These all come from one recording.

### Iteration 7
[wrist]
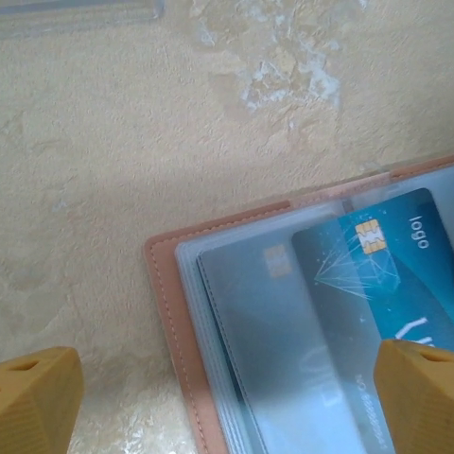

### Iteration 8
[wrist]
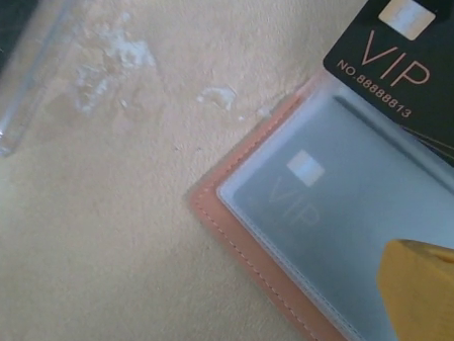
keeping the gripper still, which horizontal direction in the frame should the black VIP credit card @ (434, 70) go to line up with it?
Left
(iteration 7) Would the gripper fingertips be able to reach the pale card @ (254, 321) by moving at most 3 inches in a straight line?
Yes
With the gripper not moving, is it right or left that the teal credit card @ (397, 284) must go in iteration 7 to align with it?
Left
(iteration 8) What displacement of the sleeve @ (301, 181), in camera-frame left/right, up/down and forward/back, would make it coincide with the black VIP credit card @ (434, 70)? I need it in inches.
Right by 1.0 inches, up by 1.4 inches, back by 1.2 inches
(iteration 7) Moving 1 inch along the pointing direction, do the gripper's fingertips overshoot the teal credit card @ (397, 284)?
No
